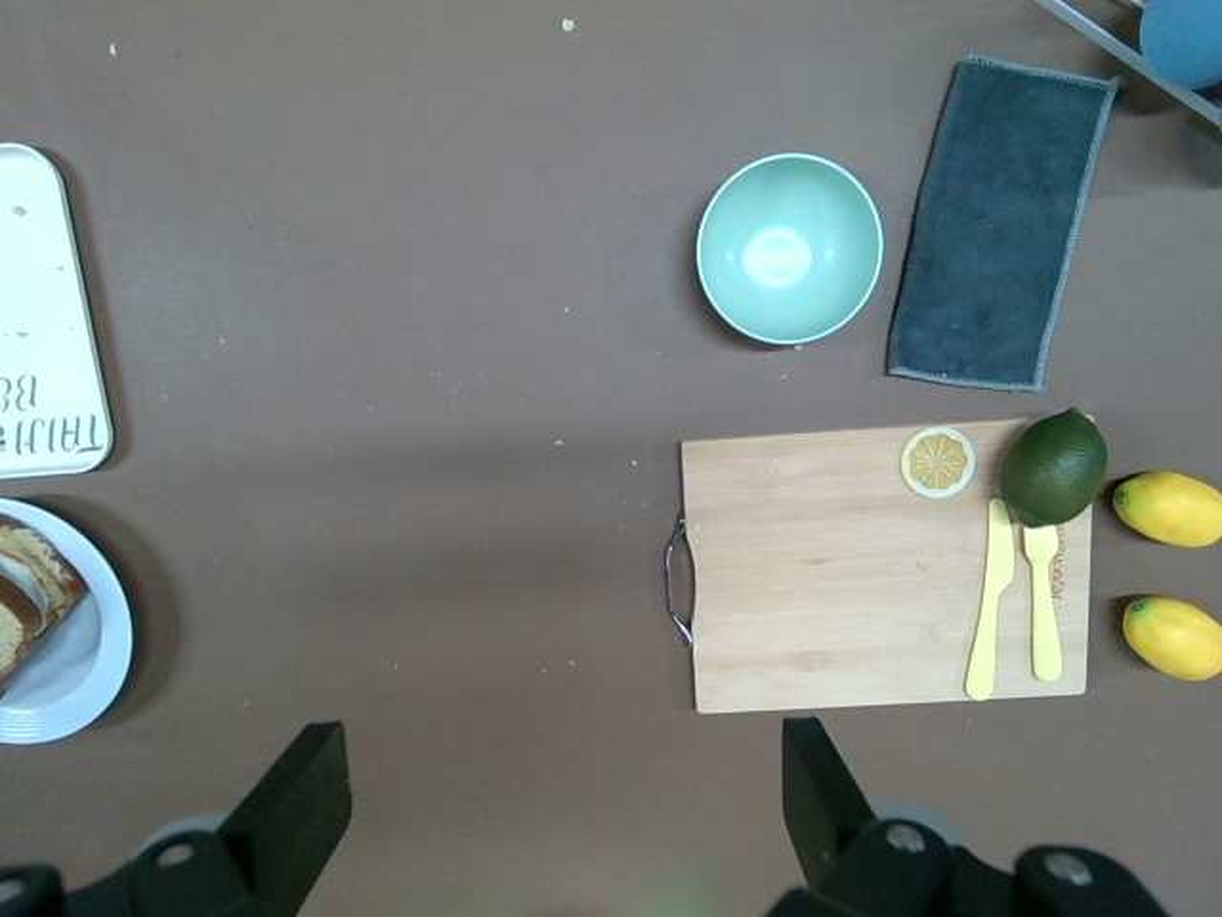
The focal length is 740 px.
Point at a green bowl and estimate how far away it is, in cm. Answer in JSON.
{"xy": [791, 230], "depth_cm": 57.0}
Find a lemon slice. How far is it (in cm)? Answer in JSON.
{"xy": [940, 457], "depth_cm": 59.1}
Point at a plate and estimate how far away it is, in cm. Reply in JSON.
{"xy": [65, 686], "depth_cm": 64.6}
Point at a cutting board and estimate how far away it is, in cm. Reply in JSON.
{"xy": [837, 577], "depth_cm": 61.3}
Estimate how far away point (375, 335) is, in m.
0.61
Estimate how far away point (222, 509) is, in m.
0.64
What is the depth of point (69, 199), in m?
0.60
